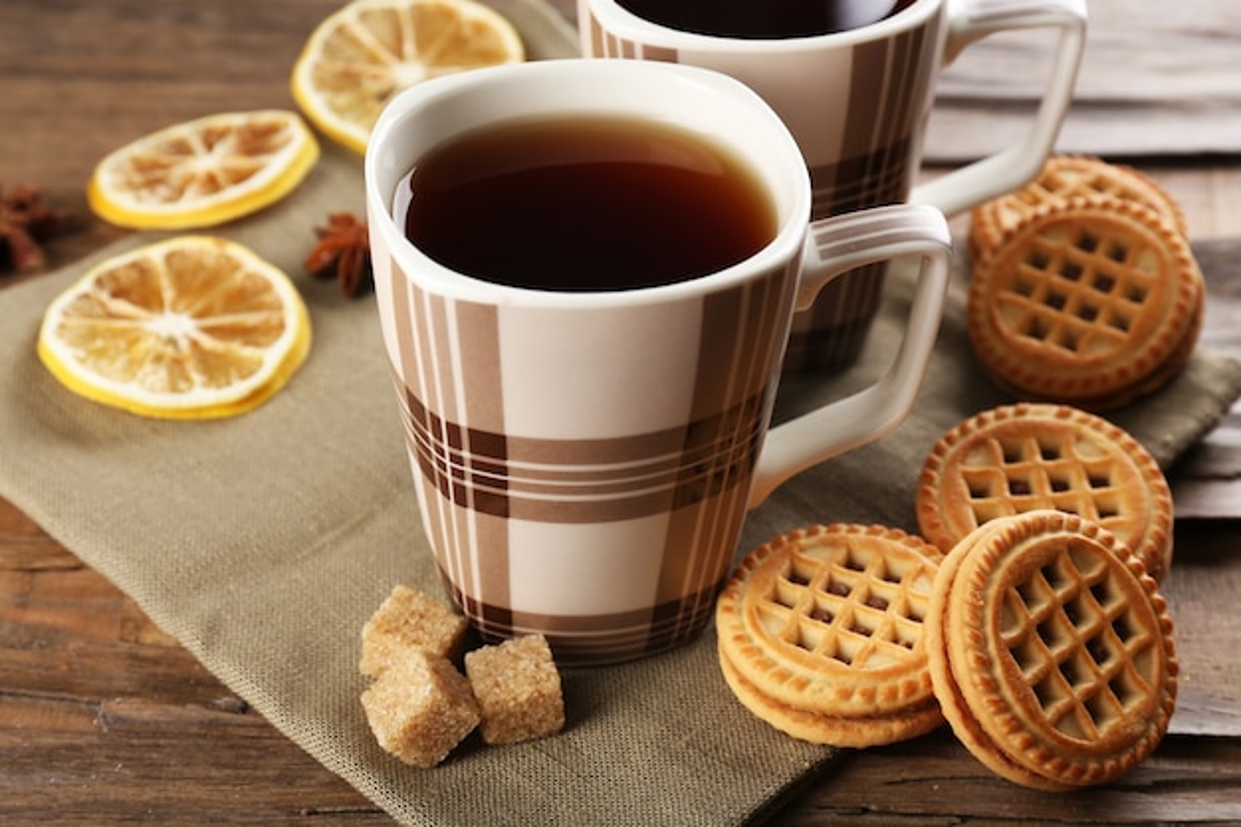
[request] Can you estimate how wide the brown sugar cube at (421, 708) actually is?
[reply] Something like 2.0 centimeters.
[request] How wide does the hand have to open to take the round butter cookie at (1051, 651)?
[reply] It's about 5.2 centimeters across.
[request] will need to grip the star anise pod at (343, 254), how wide is it
[reply] Maybe 2.0 centimeters.
